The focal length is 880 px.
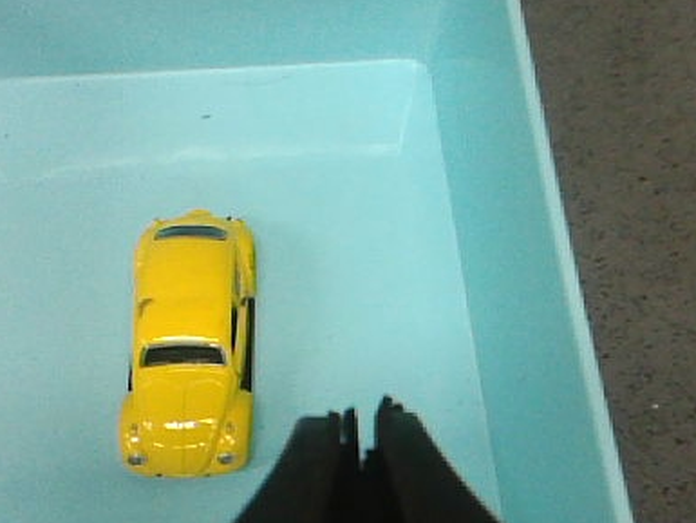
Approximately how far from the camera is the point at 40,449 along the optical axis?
1.092ft

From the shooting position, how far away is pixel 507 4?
304 mm

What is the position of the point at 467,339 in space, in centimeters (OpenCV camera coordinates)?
(4.9, 3.2, 36.3)

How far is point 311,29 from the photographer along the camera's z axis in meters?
0.396

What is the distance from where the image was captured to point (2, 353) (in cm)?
34.9

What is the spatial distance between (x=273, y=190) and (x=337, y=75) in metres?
0.068

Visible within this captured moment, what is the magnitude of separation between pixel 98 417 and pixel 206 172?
0.378ft

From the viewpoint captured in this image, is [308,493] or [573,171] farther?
[573,171]

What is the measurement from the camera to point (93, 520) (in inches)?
12.71

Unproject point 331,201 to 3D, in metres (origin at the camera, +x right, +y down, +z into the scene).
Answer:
(-0.007, -0.026, 0.387)

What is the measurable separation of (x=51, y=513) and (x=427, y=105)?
0.234m

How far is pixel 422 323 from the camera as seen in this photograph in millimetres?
365

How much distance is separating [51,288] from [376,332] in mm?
133

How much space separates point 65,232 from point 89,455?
0.096 metres

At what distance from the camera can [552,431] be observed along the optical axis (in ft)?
0.912

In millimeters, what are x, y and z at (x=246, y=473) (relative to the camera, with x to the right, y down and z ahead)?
(-38, 80, 333)

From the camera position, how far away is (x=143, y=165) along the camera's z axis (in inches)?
15.33

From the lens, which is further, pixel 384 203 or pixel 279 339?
pixel 384 203

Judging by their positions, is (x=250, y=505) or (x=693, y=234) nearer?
(x=250, y=505)

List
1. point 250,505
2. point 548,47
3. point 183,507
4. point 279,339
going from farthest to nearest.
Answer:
1. point 548,47
2. point 279,339
3. point 183,507
4. point 250,505

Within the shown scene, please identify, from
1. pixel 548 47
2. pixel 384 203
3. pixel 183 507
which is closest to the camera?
pixel 183 507

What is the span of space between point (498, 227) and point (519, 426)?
0.236 feet

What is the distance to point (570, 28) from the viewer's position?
1.447 feet
